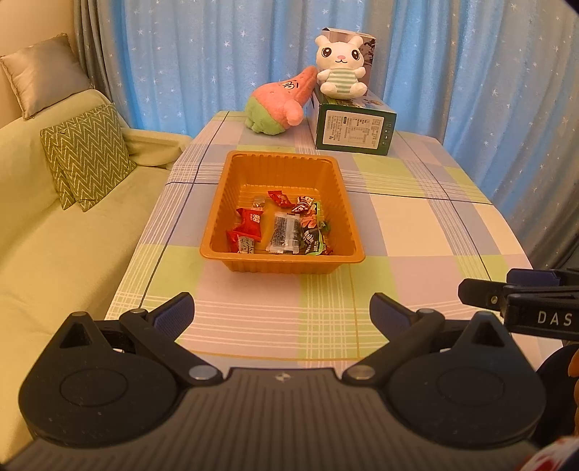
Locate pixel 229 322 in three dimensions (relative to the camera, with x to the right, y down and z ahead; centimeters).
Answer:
(-6.8, 12.1, 33.3)

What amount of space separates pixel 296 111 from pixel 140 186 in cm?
79.5

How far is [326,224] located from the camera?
1.500 ft

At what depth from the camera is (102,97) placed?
3.407 ft

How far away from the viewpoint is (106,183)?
1.020 m

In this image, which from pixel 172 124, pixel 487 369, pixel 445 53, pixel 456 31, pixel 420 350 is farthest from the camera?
pixel 172 124

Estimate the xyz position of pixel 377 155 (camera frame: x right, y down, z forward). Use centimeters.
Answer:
(25.7, -19.8, 68.1)

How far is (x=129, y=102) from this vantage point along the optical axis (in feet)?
3.813

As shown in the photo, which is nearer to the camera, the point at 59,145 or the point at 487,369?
the point at 487,369

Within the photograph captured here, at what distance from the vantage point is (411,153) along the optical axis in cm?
72.4

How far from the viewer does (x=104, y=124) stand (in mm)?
955

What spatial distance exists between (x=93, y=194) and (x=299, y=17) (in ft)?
3.575

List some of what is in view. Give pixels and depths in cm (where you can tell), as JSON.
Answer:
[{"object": "grey cushion", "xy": [43, 76]}, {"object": "chevron cushion", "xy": [87, 155], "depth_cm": 89.9}]

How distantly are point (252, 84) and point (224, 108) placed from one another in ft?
0.624

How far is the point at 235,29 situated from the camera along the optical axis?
79.9cm

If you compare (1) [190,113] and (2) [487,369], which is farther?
(1) [190,113]

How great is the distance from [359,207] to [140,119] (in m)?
1.295

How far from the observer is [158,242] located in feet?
1.378
